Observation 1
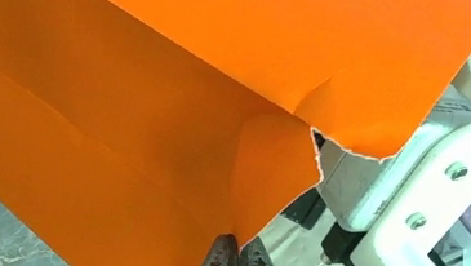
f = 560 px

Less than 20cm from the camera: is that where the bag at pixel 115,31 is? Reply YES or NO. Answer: YES
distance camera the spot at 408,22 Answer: 14.4cm
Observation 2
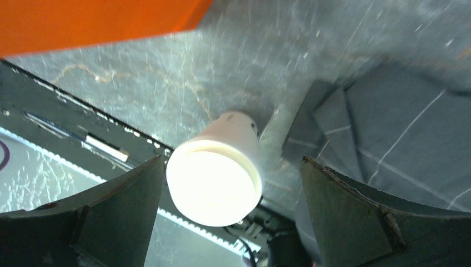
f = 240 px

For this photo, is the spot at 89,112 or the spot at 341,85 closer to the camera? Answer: the spot at 341,85
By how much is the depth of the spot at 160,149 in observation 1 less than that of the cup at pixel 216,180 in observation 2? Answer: 5.1cm
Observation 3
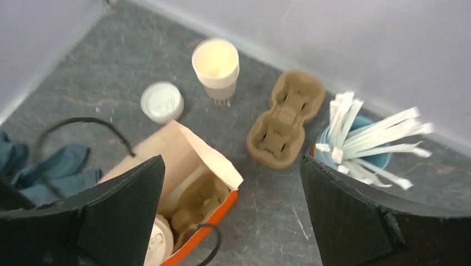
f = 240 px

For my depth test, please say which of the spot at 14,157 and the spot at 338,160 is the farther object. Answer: the spot at 14,157
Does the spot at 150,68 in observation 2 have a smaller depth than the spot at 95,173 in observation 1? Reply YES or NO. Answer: NO
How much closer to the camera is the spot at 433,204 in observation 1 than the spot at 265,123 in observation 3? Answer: 34.4cm
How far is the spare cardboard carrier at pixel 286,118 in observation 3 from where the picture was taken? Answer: 48.8cm
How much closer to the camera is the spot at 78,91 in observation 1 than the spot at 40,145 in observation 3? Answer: 39.4cm
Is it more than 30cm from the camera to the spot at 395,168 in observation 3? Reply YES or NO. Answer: YES
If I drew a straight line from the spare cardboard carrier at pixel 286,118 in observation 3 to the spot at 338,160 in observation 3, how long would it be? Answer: 17.4cm
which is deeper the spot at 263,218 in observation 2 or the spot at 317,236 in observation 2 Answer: the spot at 263,218 in observation 2
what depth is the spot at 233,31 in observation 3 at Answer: 62.3cm
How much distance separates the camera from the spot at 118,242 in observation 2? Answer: 9.0cm
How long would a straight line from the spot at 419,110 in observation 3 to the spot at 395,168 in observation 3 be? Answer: 14.1cm
